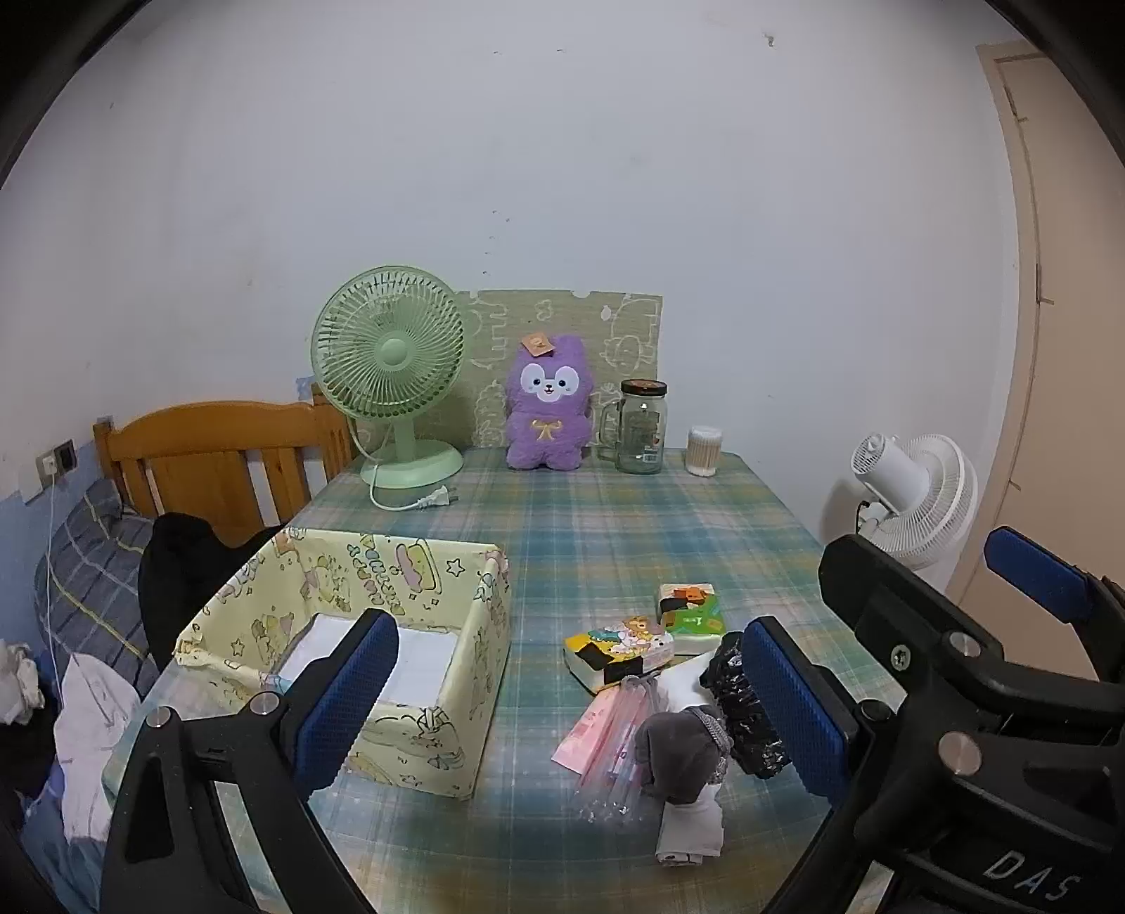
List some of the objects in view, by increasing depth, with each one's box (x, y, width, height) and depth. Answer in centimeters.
black plastic bag: [699, 631, 91, 148]; 22.5 cm
yellow fabric storage box: [175, 527, 336, 271]; 23.5 cm
green electric fan: [311, 266, 154, 226]; 48.7 cm
white electric fan: [851, 433, 127, 136]; 60.8 cm
purple plush toy: [506, 335, 87, 135]; 65.5 cm
cotton swab container: [685, 426, 37, 51]; 66.4 cm
glass mason jar: [598, 379, 69, 95]; 66.6 cm

